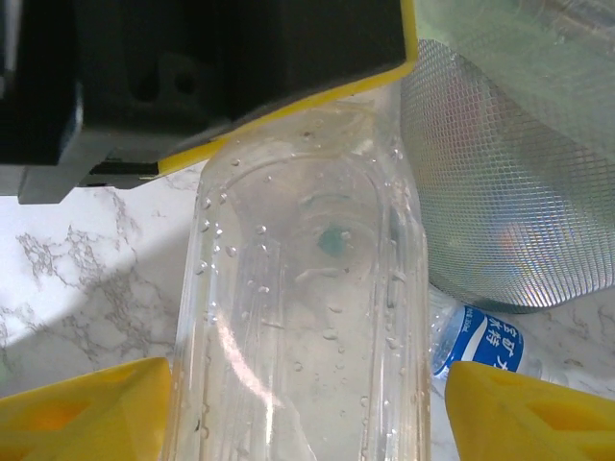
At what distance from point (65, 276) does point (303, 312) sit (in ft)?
1.31

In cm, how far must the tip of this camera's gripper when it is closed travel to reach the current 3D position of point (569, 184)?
14.0

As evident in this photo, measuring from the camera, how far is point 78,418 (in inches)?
2.48

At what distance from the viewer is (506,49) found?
0.411ft

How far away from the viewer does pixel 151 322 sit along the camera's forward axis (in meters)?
0.36

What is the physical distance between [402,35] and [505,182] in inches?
5.56

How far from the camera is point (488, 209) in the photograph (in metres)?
0.21

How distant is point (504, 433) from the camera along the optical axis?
0.07m

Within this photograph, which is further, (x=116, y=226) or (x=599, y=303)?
(x=116, y=226)

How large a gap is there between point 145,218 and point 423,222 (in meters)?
0.29

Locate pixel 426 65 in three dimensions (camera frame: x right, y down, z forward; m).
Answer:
(0.060, -0.085, 0.191)

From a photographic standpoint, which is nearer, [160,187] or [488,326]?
[488,326]

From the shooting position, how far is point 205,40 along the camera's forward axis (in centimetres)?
5.0

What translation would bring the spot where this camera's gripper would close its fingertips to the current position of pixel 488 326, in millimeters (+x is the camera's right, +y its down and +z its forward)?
(137, 34, 193)

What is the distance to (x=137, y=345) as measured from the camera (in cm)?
35.1

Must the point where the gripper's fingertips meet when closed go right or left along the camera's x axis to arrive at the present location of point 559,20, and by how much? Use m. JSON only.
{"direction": "right", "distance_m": 0.071}

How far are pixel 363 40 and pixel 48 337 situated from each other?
0.41m

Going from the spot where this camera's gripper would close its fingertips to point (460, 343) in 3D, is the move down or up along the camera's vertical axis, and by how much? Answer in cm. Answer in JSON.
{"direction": "down", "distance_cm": 4.6}

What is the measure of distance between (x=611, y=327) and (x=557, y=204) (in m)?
0.25

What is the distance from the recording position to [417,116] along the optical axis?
222 millimetres

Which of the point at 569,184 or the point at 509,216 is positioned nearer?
the point at 569,184

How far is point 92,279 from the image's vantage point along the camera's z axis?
380mm

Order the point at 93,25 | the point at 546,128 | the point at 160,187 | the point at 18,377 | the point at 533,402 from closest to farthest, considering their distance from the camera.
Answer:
the point at 93,25, the point at 533,402, the point at 546,128, the point at 18,377, the point at 160,187

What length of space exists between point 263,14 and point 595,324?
1.347 ft

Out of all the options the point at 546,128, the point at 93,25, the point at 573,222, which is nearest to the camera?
the point at 93,25

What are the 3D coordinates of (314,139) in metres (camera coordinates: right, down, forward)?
(0.002, -0.019, 0.078)

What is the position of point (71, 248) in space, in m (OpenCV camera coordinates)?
(-0.248, 0.015, 0.395)
